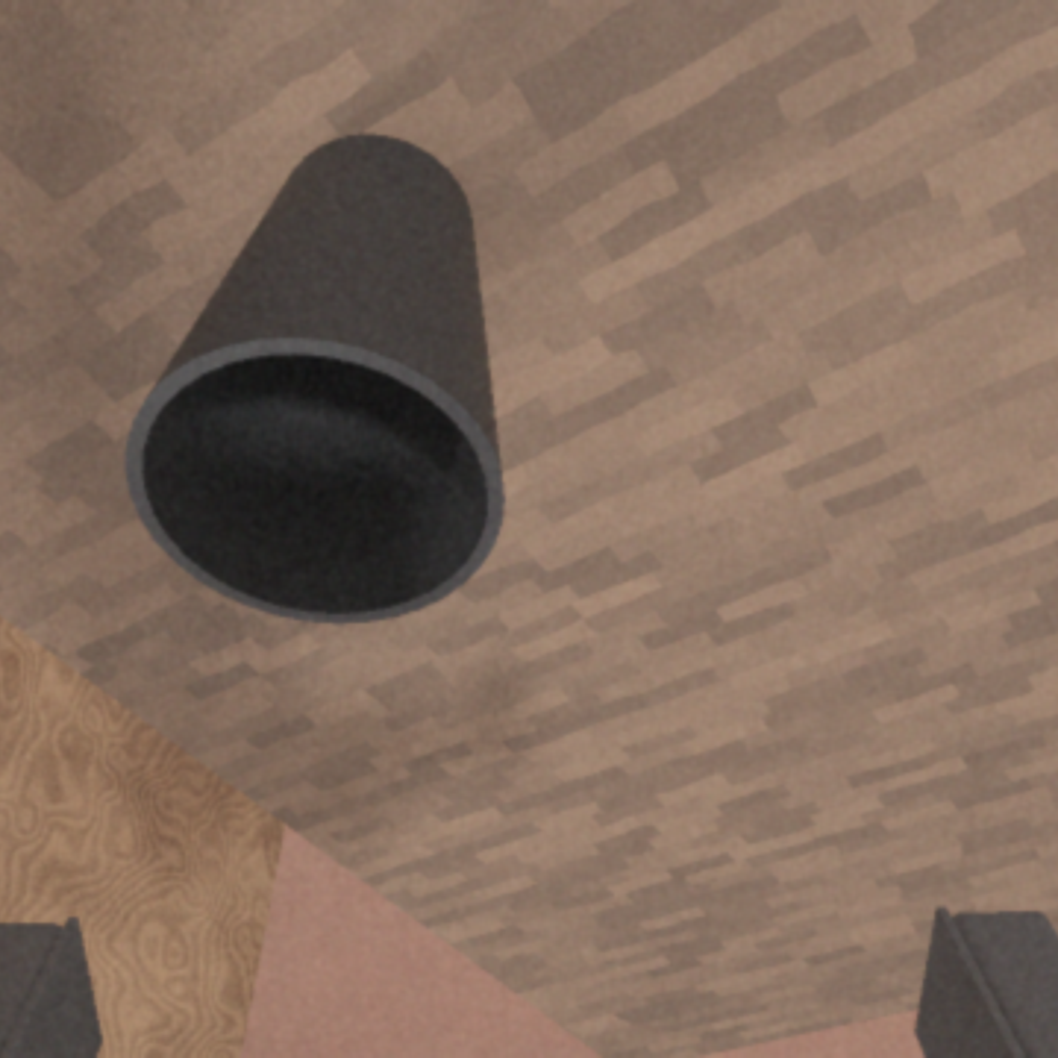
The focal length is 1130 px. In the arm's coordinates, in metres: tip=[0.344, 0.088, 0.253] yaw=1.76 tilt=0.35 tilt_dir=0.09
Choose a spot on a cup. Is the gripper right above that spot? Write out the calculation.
Cup: pixel (327, 439)
Spot straight below the gripper: (529, 115)
Error right in the image ~ -0.045 m
Error up in the image ~ -0.054 m
Image right, in the arm's axes = (cos(yaw), sin(yaw)) = (cos(1.76), sin(1.76)) = (-0.188, 0.982)
Image up, in the arm's axes = (-sin(yaw), cos(yaw)) = (-0.982, -0.188)
Move = error right * image right + error up * image up = -0.045 * (-0.188, 0.982) + (-0.054) * (-0.982, -0.188) = (0.061, -0.034) m
Goal = tip + move = (0.344, 0.088) + (0.061, -0.034) = (0.405, 0.054) m
Length of the move = sqrt(0.061**2 + (-0.034)**2) = 0.070 m
Lined up (within 0.02 m)? 0.070 >= 0.02, so no
